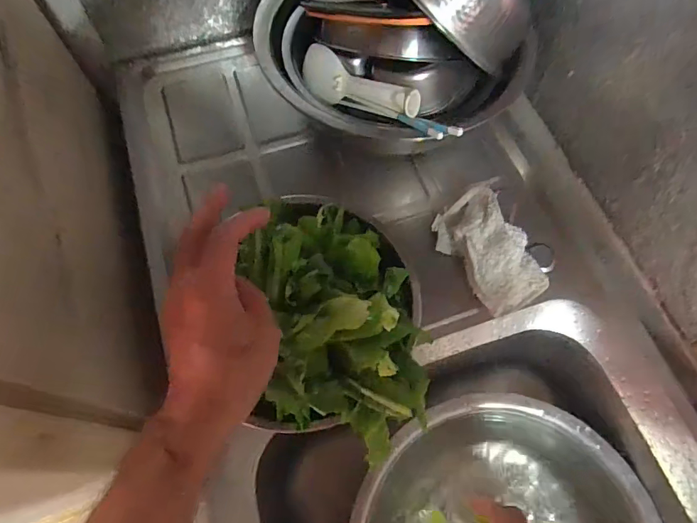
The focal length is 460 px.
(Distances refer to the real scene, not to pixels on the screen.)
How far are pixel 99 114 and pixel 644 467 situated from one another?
31.64 inches

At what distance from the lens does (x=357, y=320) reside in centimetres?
38.3

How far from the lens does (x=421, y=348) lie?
1.705 ft

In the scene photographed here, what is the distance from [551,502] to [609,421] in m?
0.141

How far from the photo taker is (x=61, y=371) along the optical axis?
15.73 inches

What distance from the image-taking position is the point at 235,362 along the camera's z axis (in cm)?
29.4

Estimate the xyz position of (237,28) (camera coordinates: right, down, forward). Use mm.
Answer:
(-160, -340, 673)

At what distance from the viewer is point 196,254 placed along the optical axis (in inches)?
11.78

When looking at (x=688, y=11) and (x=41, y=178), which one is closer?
(x=688, y=11)

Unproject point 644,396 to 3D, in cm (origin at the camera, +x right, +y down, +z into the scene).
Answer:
(31.6, 14.4, 46.9)

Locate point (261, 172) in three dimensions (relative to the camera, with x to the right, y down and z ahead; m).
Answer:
(-0.109, -0.113, 0.583)

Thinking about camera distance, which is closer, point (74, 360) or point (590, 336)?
point (74, 360)

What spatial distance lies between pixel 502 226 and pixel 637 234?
0.154m

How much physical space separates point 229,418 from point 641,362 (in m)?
0.426

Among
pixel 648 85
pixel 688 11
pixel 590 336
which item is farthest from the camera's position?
pixel 590 336

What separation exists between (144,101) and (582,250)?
0.611 m

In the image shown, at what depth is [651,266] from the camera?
493mm

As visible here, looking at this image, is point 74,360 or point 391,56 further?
point 391,56

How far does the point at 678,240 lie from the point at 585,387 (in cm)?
19.7

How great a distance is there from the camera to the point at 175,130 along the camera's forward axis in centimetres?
61.9

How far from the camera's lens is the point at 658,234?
0.469 metres

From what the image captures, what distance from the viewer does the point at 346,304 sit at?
1.263 ft

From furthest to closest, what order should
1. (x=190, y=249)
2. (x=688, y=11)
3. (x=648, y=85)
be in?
(x=648, y=85)
(x=688, y=11)
(x=190, y=249)
